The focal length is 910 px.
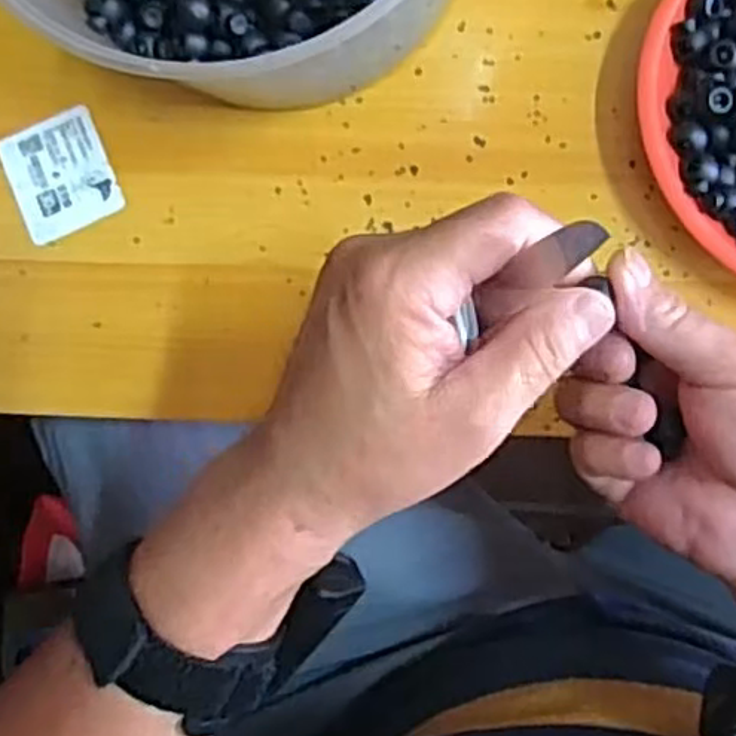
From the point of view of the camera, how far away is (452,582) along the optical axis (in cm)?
50.1

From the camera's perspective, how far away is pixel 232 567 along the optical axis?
1.000 ft

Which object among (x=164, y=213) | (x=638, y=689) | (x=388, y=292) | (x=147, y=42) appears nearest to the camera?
(x=388, y=292)

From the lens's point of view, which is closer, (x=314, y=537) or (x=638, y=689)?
(x=314, y=537)

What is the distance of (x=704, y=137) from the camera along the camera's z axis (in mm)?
389

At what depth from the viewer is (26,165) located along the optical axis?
19.22 inches

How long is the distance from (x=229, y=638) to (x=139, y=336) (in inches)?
7.60

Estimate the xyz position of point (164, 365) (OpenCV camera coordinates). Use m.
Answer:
(-0.095, -0.002, 0.464)

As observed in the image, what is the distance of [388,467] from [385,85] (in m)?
0.234

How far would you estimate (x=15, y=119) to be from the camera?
0.490m

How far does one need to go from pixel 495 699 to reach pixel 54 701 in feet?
0.537

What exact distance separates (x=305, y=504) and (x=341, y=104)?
0.234 meters

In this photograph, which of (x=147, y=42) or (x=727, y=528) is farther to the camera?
(x=147, y=42)

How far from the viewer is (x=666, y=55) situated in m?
0.402

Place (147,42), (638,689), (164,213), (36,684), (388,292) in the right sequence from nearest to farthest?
1. (388,292)
2. (36,684)
3. (638,689)
4. (147,42)
5. (164,213)

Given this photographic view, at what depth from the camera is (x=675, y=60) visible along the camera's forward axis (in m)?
0.404

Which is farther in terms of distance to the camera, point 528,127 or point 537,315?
point 528,127

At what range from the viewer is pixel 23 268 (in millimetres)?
483

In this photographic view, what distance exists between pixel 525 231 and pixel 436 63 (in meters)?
0.194

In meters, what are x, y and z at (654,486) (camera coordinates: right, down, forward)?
(0.108, 0.045, 0.331)

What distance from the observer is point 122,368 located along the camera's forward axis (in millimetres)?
467

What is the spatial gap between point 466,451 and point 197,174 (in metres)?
0.246

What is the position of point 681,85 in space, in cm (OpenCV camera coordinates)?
(14.6, -13.3, 40.5)
